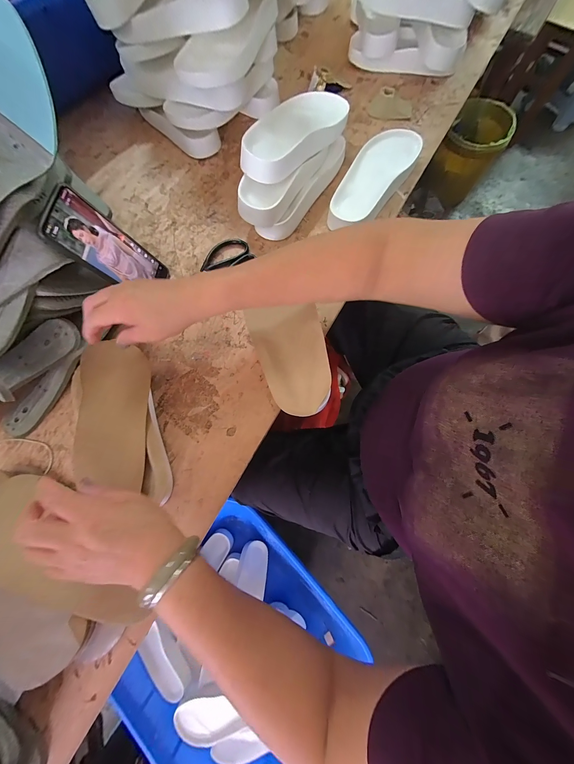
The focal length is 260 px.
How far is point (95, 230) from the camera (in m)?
0.367
